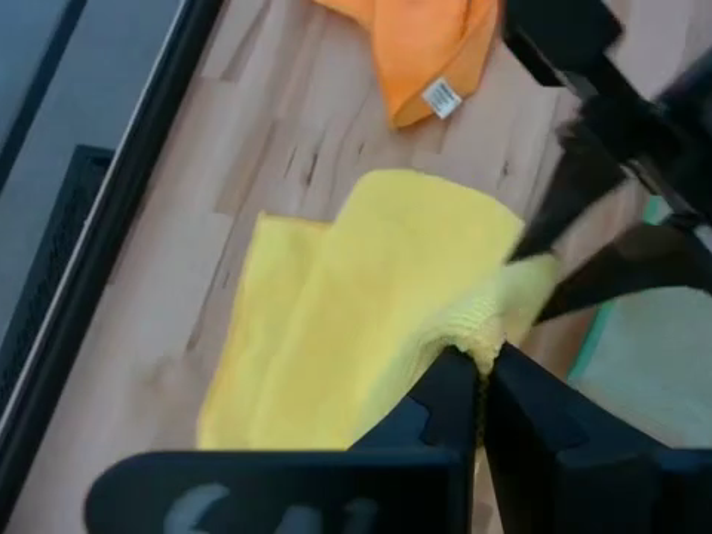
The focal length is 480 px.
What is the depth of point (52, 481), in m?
0.377
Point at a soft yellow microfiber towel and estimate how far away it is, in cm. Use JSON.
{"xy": [376, 288], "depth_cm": 34.6}
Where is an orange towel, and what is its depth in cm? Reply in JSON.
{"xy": [432, 34], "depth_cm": 36.4}
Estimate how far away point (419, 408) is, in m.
0.070
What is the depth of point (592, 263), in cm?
21.8
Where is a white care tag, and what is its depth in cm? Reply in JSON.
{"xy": [439, 95], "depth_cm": 36.2}
